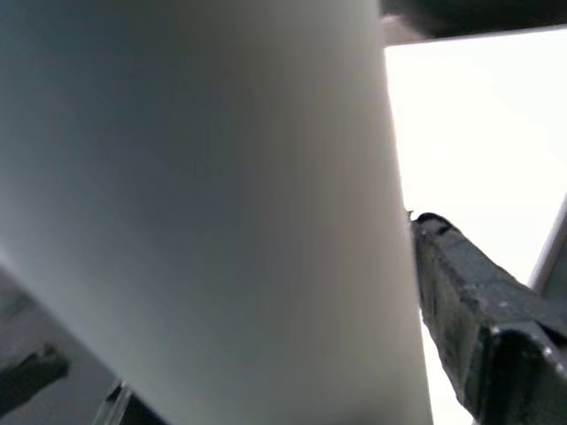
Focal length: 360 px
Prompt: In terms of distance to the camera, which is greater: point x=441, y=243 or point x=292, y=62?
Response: Point x=441, y=243 is deeper.

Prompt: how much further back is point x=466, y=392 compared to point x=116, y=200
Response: Something like 23 millimeters.

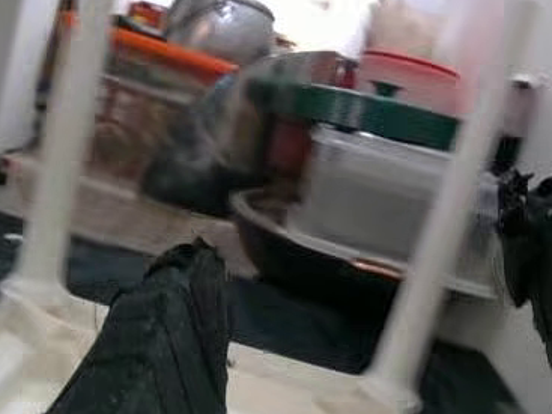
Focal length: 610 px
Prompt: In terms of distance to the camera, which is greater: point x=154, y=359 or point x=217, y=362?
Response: Point x=217, y=362 is deeper.

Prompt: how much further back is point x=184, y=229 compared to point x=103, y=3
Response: Something like 437 millimeters.

